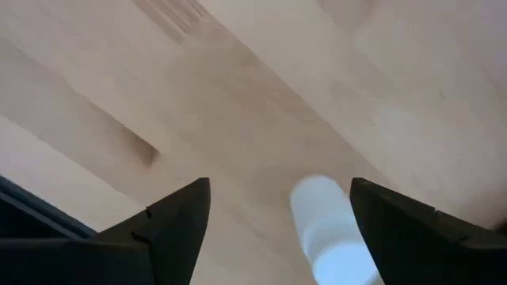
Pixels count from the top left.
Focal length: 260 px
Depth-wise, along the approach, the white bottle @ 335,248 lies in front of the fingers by 0.009 m.
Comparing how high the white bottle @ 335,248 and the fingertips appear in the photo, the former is lower.
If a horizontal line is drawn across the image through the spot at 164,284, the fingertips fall above it.
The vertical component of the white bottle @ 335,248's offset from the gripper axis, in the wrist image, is 0.042 m down.
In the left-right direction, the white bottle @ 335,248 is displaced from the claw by 0.032 m to the right.
